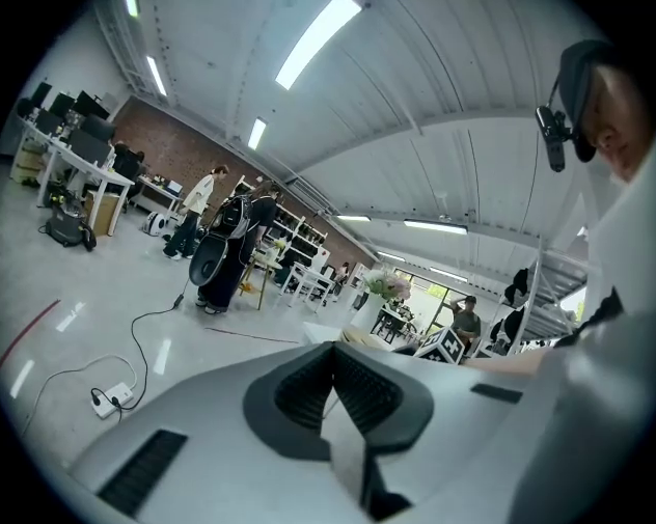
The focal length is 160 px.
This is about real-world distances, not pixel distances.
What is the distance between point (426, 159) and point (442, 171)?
0.294m

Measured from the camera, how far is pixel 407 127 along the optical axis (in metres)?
1.335

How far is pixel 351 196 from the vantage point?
3.820 m

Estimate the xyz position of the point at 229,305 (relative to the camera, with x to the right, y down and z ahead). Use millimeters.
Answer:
(-1234, 546, 1749)

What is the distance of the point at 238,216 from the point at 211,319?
3.436 feet

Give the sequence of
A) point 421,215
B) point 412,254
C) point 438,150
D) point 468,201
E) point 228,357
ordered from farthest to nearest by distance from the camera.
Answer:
point 412,254 > point 421,215 > point 468,201 > point 438,150 > point 228,357

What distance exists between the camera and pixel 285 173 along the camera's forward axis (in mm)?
4092

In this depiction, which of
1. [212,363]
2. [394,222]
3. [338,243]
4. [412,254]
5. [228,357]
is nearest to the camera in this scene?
[212,363]

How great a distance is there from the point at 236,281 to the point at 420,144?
270.2 cm

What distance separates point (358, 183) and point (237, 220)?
8.856 ft

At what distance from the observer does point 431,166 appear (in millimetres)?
1747

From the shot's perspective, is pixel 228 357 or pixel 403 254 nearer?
pixel 228 357

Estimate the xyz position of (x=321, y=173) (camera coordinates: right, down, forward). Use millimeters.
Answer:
(-163, -2103, 3447)

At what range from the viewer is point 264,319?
6.322ft

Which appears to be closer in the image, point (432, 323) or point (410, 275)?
point (432, 323)

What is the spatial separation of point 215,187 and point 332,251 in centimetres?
382.0

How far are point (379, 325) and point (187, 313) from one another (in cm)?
415.5

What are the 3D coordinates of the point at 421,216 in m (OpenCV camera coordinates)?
(1.959, -0.963, 2.923)

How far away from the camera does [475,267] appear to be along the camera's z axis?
318.8cm

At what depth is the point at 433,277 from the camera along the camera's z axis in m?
3.964

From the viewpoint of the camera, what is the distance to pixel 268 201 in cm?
139.8

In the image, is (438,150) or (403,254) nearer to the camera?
(438,150)

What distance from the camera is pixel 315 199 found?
4.522 metres
